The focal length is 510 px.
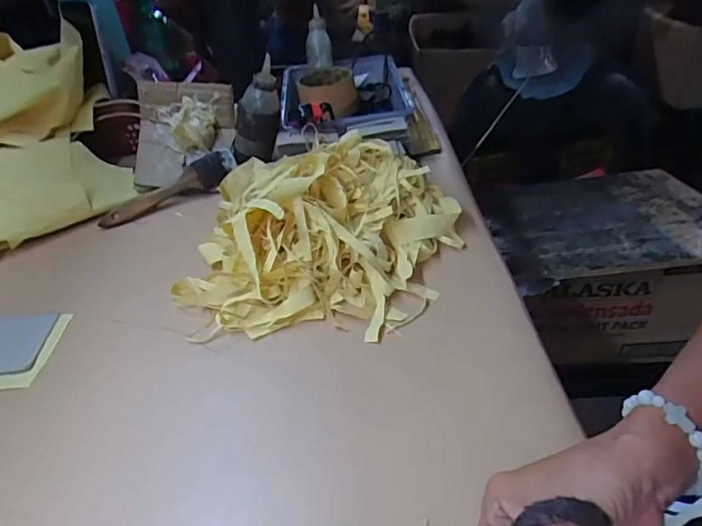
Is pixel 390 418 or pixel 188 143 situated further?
pixel 188 143

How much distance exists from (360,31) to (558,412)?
6.326 ft

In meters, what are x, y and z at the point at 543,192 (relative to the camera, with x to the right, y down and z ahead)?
(0.326, -0.119, 0.869)

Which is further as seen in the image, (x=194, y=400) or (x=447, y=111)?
(x=447, y=111)

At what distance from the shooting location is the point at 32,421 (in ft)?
1.31

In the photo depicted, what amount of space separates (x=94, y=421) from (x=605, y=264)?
61.1 cm

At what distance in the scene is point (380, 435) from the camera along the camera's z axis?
37.0 centimetres

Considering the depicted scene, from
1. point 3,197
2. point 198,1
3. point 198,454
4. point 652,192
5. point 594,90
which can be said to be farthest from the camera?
point 594,90

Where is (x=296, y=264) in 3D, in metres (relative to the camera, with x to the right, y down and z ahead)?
(-0.050, 0.001, 0.473)

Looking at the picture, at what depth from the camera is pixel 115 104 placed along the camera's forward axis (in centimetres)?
68.7

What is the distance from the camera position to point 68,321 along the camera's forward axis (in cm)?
48.6

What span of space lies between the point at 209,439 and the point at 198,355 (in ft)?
0.27

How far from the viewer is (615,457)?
24.7cm

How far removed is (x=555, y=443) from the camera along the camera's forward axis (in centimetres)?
33.9

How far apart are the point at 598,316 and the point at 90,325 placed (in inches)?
26.78

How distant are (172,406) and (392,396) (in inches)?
6.74

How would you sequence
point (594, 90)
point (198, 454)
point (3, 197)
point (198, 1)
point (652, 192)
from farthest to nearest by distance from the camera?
point (594, 90), point (652, 192), point (198, 1), point (3, 197), point (198, 454)

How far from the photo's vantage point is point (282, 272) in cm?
47.2

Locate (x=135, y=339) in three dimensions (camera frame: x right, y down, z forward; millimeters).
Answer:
(-192, 68, 456)

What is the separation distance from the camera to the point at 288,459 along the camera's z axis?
0.36 meters

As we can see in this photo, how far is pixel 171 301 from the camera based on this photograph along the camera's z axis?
1.591 feet

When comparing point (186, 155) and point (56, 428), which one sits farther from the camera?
point (186, 155)

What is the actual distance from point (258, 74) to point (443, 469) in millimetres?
477
